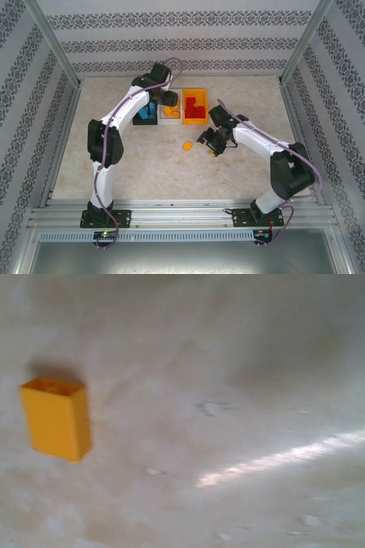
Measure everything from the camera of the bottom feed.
Query: What's the camera's distance to the loose yellow brick at (57, 418) in m? Reply in plain English.
Result: 0.159 m from the camera.
Query: Determine the physical width of the loose yellow brick at (57, 418). Give it in m. Reply in plain English.
Result: 0.033 m wide.
Query: dist the loose yellow brick at (57, 418) to the tabletop at (255, 377) in m? Reply in plain English.
Result: Somewhere around 0.095 m.
